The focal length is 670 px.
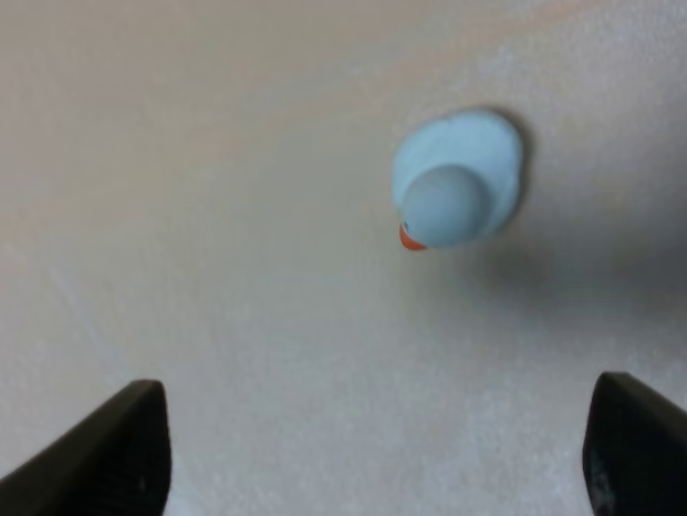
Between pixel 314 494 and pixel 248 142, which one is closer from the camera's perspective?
pixel 248 142

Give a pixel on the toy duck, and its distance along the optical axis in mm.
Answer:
[456, 185], 224 mm

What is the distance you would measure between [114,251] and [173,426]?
8.3 cm

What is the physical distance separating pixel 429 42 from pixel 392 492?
19.2 centimetres

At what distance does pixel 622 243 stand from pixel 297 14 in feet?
0.50

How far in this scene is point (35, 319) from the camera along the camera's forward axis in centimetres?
29.3

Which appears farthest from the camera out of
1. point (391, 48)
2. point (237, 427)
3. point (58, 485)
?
point (237, 427)

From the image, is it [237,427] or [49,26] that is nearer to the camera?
[49,26]

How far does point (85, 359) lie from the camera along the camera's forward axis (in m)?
0.30

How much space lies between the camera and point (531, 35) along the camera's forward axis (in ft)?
0.81

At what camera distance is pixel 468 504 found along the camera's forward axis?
0.30 meters

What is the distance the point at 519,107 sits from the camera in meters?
0.25

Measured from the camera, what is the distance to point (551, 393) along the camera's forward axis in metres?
0.28

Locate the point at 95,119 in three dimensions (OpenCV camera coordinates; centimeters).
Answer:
(-9.8, -5.5, 26.8)

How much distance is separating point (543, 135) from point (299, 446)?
0.17 m

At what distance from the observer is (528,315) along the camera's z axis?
27.6 centimetres

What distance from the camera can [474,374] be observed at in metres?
0.28

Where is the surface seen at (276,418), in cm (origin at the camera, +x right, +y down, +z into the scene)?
(-3.0, 7.0, 29.8)
